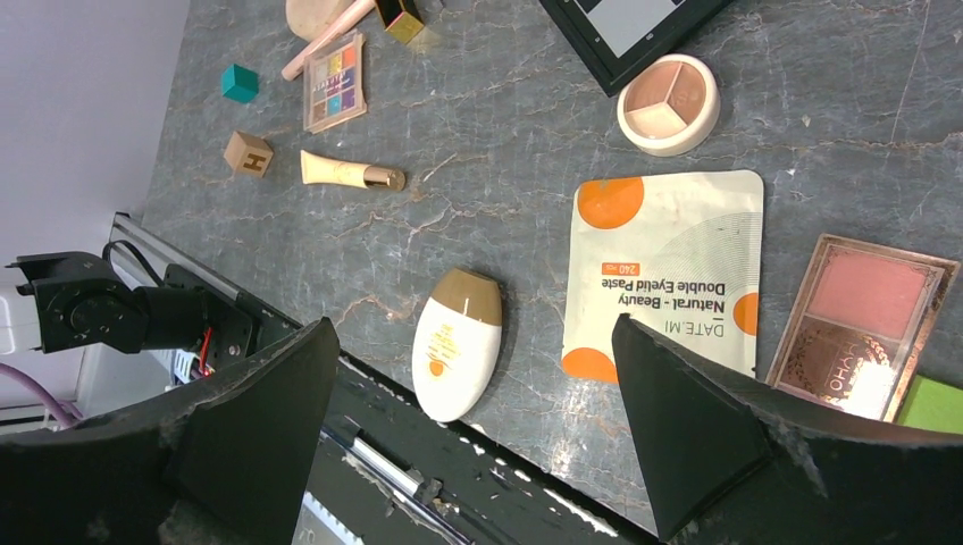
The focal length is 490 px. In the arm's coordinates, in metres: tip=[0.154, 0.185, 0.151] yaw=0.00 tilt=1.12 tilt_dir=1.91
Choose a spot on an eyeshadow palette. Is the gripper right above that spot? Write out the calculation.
Eyeshadow palette: at (873, 288)
Spot straight below the gripper: (627, 331)
Offset right in the picture ≈ 0.107 m
Offset up in the picture ≈ 0.016 m
Picture right, in the arm's axes = (cos(yaw), sin(yaw)) = (cos(0.00), sin(0.00)) = (1.000, 0.000)
Picture up, in the arm's axes = (-sin(yaw), cos(yaw)) = (0.000, 1.000)
Move = offset right * picture right + offset up * picture up = 0.107 * (1.000, 0.000) + 0.016 * (0.000, 1.000) = (0.107, 0.016) m
Goal = tip + move = (0.154, 0.185) + (0.107, 0.016) = (0.261, 0.201) m
Distance to move = sqrt(0.107^2 + 0.016^2) = 0.108 m
Lined up (within 0.02 m)? 0.108 >= 0.02, so no
